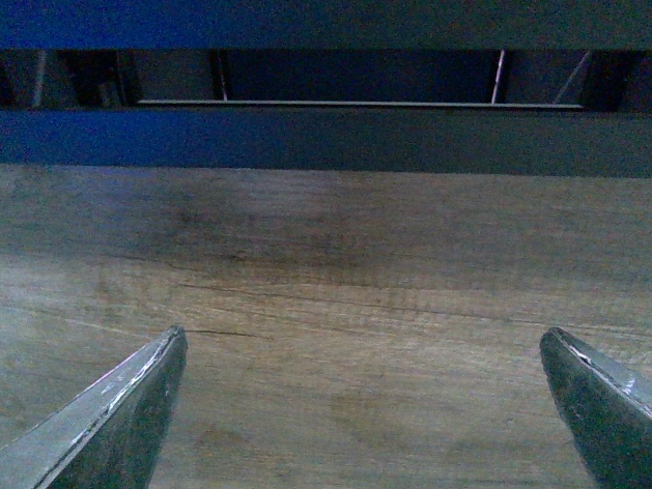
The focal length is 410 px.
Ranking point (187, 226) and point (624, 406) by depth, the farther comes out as point (187, 226).
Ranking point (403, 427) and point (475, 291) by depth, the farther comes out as point (403, 427).
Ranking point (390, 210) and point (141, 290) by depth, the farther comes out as point (141, 290).
